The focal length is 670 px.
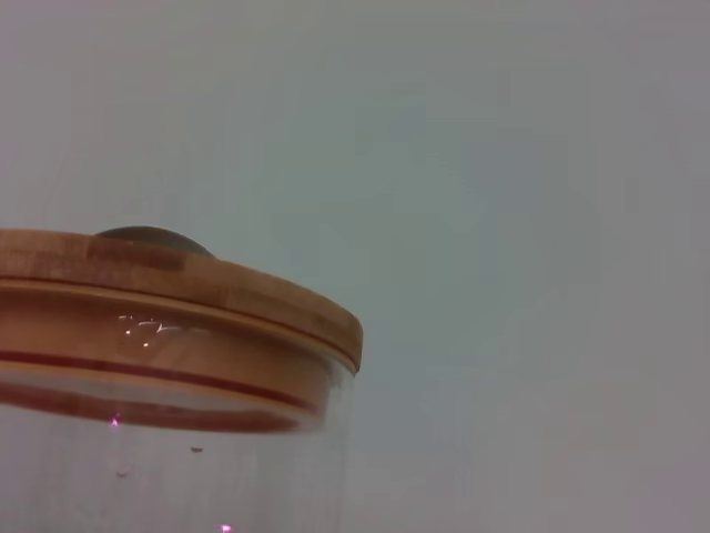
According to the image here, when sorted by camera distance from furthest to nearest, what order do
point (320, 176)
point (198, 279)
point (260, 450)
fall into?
point (320, 176) → point (260, 450) → point (198, 279)

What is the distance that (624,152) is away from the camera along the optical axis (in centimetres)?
33.7

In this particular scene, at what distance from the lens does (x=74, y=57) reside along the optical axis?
0.356m

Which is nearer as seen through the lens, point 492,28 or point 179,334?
point 179,334

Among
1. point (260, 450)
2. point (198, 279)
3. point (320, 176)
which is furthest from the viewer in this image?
point (320, 176)

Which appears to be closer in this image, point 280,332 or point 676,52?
point 280,332

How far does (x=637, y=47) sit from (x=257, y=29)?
0.198m

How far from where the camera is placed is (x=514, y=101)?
0.351m

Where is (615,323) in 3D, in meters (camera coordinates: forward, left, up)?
(0.322, -0.120, -0.026)

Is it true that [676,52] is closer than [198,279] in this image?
No

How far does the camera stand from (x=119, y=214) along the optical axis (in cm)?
34.8

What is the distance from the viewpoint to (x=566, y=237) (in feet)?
1.095

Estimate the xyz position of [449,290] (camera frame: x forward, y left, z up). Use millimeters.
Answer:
(337, -44, -11)

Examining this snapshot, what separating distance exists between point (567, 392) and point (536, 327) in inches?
1.32

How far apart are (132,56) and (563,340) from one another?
26.6 centimetres

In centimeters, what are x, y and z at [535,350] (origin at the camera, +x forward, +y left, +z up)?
(32.6, -8.3, -3.9)

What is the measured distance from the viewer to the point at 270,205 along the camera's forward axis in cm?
35.7

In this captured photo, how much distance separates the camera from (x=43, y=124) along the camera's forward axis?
13.80 inches

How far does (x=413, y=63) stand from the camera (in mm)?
360

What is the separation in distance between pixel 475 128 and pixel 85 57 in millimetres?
208

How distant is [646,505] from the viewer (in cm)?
30.3

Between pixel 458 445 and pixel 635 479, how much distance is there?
0.261 feet

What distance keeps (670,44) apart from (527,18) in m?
0.073
